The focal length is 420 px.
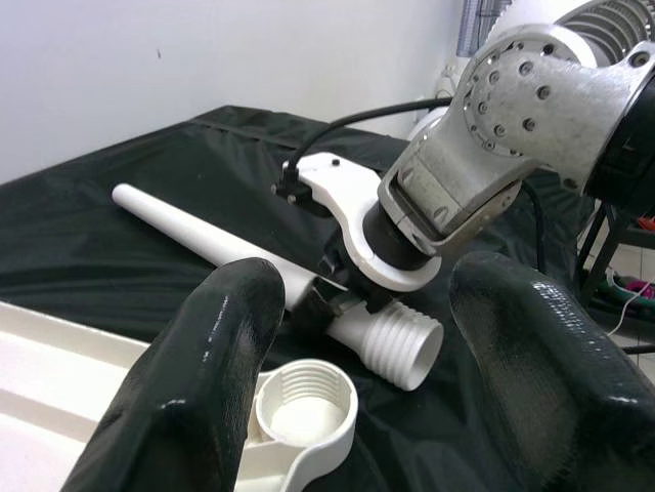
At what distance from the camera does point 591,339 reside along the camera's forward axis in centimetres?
6.2

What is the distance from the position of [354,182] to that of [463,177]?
0.262ft

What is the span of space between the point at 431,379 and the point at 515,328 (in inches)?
8.20

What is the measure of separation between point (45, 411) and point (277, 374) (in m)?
0.136

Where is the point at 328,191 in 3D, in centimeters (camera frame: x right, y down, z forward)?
(-0.2, -3.4, 26.3)

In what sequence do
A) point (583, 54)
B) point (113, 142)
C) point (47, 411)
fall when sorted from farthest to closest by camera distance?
point (113, 142) → point (47, 411) → point (583, 54)

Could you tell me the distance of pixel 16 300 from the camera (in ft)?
1.093

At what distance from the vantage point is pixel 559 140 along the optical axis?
0.577ft

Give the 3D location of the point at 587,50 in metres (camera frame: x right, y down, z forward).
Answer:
(0.106, -0.080, 0.170)

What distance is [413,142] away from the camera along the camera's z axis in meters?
0.232

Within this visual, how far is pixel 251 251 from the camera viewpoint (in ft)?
1.161

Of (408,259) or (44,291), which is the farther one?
(44,291)

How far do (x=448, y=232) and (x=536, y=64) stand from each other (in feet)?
0.288

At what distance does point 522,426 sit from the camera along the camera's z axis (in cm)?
7.0

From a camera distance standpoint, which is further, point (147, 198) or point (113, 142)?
point (113, 142)

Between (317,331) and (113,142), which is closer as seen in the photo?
(317,331)

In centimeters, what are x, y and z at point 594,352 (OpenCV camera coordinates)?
(3.8, 1.6, 6.0)

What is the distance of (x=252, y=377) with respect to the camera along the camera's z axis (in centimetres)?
8.2

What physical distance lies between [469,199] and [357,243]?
69 mm

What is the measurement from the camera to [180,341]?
0.064 m

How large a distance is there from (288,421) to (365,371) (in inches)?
2.49

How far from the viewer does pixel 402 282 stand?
0.811 feet

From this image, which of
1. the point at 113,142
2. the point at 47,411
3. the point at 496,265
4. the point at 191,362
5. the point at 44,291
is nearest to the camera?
the point at 191,362
